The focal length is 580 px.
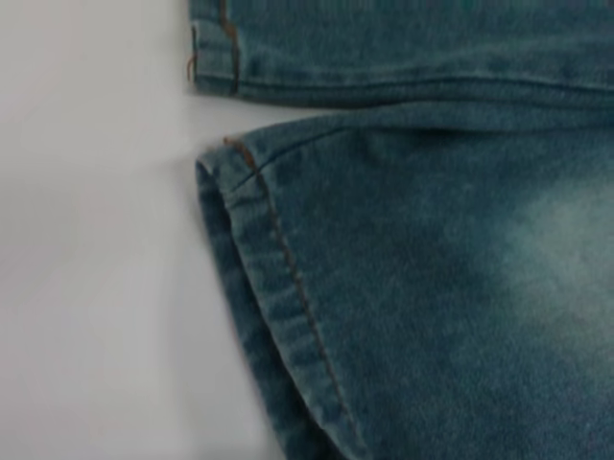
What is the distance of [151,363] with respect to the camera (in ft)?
0.693

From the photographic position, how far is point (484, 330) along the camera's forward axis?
219 millimetres

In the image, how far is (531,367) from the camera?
21.7 centimetres

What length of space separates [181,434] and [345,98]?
13.8 cm

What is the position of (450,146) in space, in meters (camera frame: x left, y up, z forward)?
(-0.057, 0.033, 0.224)

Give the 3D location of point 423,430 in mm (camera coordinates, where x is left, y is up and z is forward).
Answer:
(-44, -71, 211)

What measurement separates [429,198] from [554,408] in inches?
3.51

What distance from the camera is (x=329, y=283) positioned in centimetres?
21.8

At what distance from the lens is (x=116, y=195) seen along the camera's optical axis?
8.72 inches

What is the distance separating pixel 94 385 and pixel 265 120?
0.118 metres

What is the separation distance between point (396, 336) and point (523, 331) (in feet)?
0.155

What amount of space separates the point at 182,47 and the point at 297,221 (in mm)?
85

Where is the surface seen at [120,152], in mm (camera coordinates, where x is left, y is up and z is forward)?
(69, 31, 224)

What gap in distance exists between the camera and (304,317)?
0.216 metres

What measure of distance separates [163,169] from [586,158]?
16.3cm

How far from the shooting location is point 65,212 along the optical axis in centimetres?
21.9

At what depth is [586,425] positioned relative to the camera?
0.706 ft

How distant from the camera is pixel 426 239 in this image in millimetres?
222
